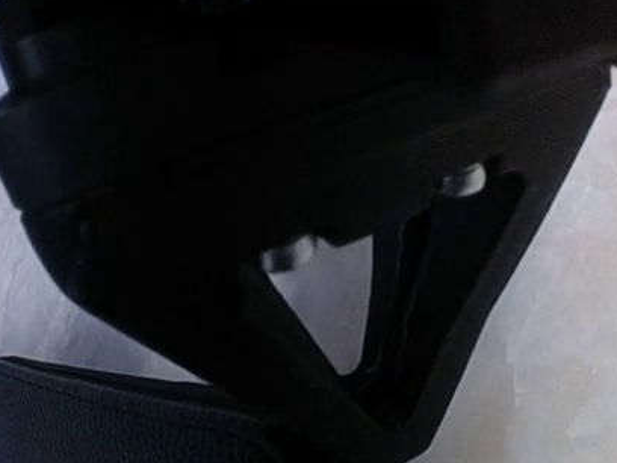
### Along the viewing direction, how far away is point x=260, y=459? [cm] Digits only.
9.3

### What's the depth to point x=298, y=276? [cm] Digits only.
14.5

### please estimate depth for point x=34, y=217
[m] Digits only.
0.039

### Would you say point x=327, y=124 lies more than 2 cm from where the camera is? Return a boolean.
true

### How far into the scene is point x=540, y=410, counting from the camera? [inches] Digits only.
3.8

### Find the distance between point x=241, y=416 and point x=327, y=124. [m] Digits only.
0.073

